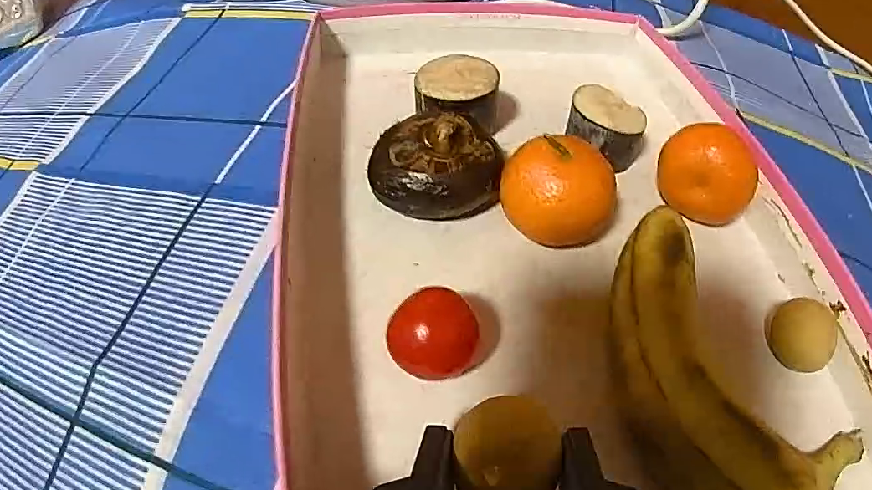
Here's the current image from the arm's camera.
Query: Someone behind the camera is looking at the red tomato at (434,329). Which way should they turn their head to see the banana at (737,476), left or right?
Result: right
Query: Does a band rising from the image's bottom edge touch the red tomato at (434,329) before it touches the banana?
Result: no
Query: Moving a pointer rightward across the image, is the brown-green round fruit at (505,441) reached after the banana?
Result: no
